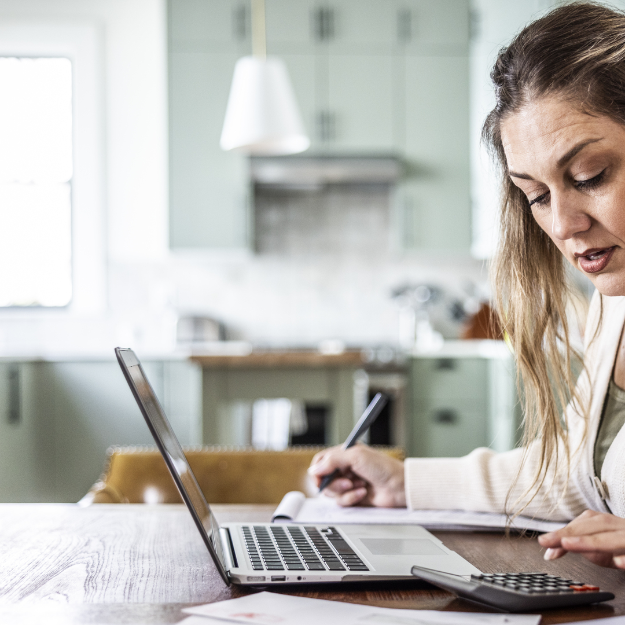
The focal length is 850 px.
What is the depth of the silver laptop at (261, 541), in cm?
90.4
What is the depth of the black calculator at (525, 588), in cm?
72.1
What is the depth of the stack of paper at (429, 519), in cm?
116.3
